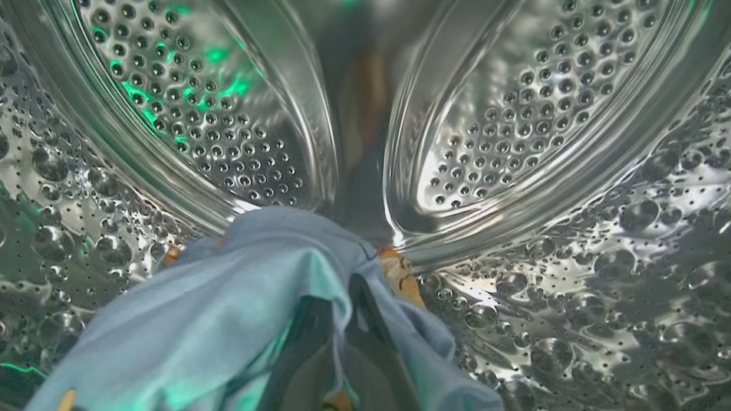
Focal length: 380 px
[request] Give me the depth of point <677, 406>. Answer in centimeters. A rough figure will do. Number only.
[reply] 18
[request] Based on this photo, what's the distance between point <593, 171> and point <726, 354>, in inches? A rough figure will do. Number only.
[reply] 5
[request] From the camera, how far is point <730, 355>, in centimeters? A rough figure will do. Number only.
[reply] 17
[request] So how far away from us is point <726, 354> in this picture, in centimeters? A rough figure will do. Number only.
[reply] 17
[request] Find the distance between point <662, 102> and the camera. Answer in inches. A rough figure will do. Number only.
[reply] 9
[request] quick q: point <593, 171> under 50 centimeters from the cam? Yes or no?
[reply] Yes.
